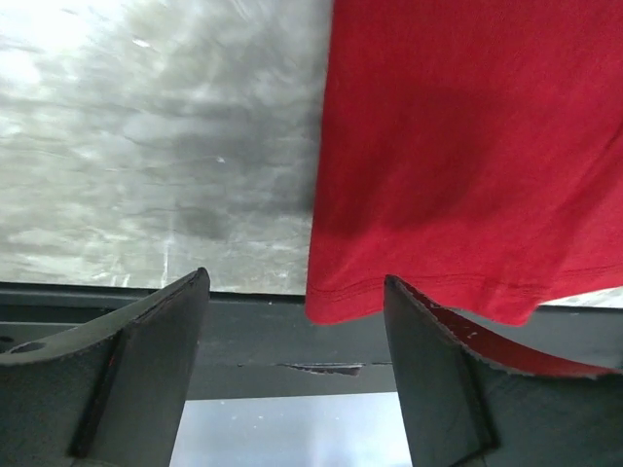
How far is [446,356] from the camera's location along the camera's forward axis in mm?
80

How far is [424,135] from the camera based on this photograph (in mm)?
139

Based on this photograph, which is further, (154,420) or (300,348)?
(300,348)

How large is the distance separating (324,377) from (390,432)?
0.181m

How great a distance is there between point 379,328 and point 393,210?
102 mm

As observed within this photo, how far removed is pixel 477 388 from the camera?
0.065 meters

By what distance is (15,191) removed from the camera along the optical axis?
13.6cm

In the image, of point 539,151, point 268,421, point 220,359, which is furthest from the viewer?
point 268,421

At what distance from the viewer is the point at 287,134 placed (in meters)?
0.134

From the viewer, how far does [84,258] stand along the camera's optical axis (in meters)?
0.165

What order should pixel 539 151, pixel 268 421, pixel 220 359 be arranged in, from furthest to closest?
pixel 268 421, pixel 220 359, pixel 539 151

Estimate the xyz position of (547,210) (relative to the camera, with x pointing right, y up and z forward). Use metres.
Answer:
(0.112, 0.012, 0.177)

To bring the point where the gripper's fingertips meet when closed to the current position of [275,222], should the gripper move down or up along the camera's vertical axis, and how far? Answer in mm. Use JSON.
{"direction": "up", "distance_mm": 24}

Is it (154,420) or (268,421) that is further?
(268,421)

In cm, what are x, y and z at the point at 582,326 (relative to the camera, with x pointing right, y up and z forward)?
(20.4, -6.8, 28.2)

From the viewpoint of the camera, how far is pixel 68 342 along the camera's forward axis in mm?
78

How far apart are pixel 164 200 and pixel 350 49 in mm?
88

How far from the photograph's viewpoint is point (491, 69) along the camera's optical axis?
0.408 feet

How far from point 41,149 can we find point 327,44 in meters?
0.100

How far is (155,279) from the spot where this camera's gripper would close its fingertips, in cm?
7.5

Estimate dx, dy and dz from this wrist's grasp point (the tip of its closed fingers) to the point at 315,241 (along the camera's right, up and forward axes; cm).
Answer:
(0.8, 1.5, 1.8)

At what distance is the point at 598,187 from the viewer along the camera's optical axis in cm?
16.9

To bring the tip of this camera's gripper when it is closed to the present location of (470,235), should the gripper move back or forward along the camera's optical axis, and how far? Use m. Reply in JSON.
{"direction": "forward", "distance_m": 0.033}

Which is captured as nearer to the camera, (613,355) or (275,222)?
(275,222)

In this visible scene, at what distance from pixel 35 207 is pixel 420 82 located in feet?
0.480

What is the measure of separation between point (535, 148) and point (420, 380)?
0.108m

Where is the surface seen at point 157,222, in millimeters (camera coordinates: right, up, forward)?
(-62, 6, 155)
